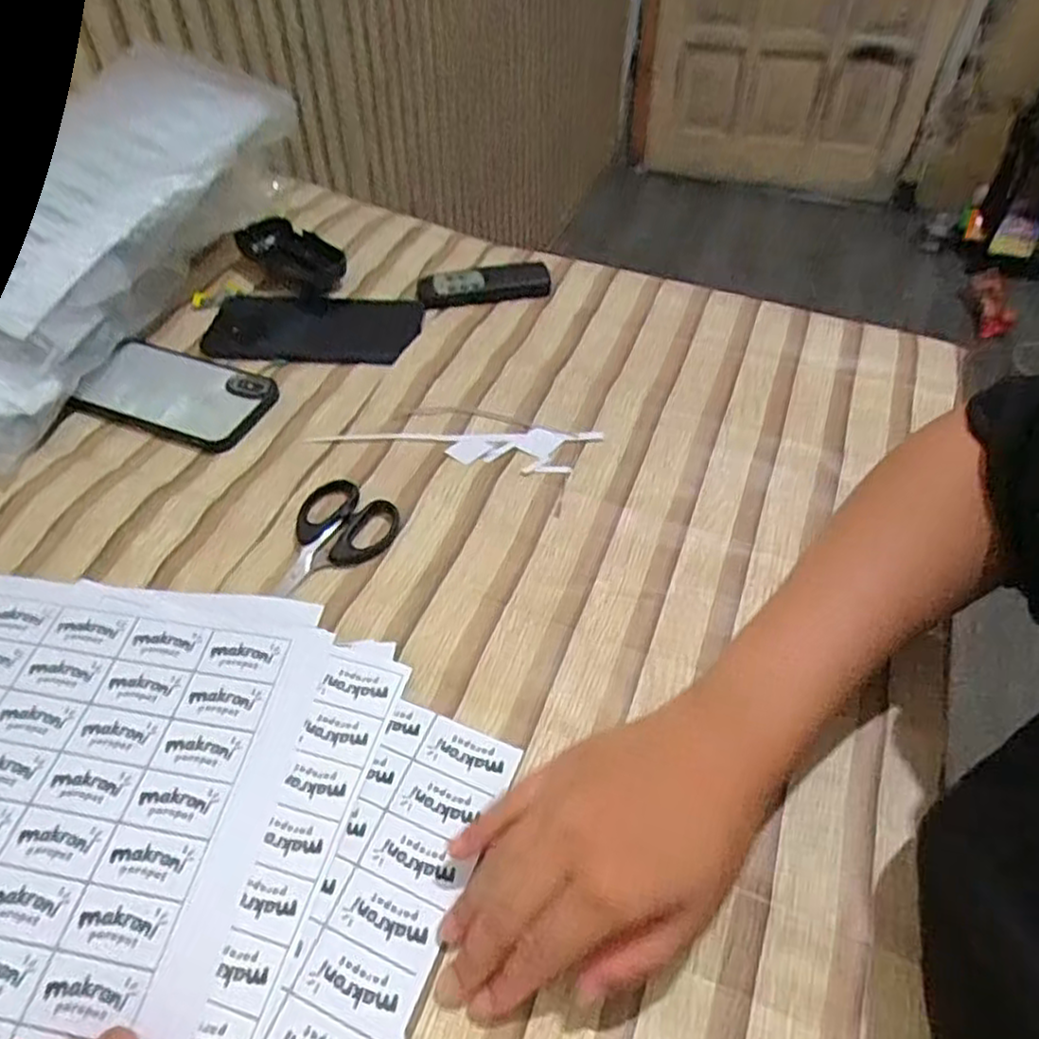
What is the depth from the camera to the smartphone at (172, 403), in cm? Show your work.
Edges: (67, 403), (278, 387)
Physical span across the line of sight ~ 15.4 cm
Span in the image = sqrt((278 - 67)**2 + (403 - 387)**2) = 212 px
Focal length ~ 720 px
Depth = focal length * physical span / span in the image = 720 * 15.4 / 212 = 52.3 cm
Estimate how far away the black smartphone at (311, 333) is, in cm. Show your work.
Edges: (208, 326), (419, 333)
Physical span across the line of sight ~ 17.1 cm
Span in the image = sqrt((419 - 208)**2 + (333 - 326)**2) = 211 px
Depth = focal length * physical span / span in the image = 720 * 17.1 / 211 = 58.4 cm
